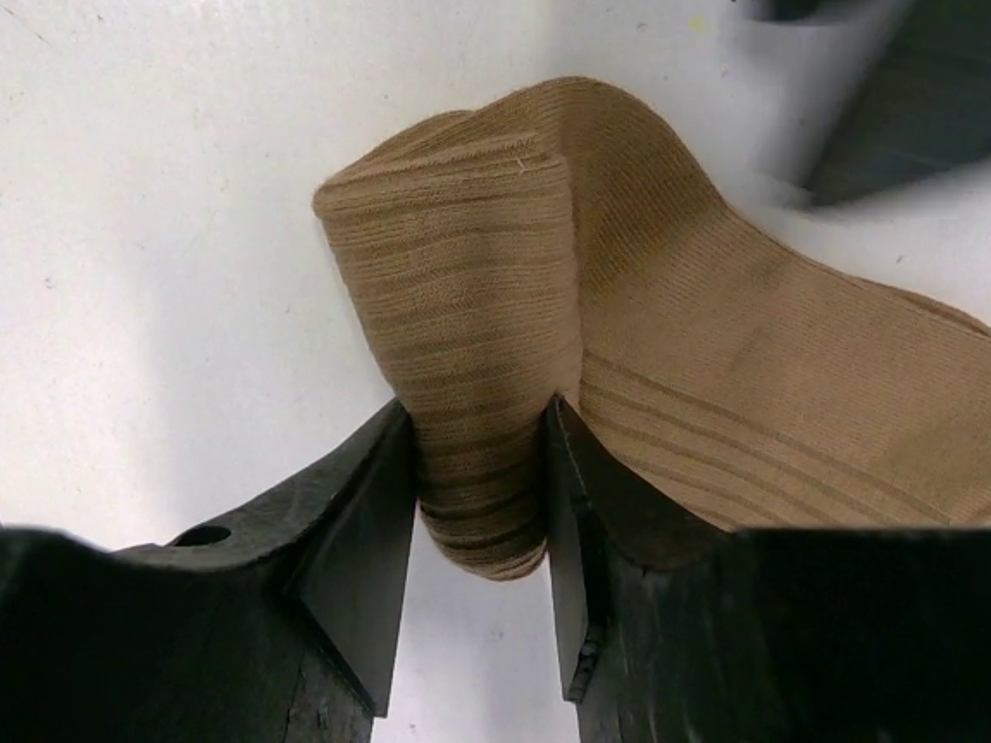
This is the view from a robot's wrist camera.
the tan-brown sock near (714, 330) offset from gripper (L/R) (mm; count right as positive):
53
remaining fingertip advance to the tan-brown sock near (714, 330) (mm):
16
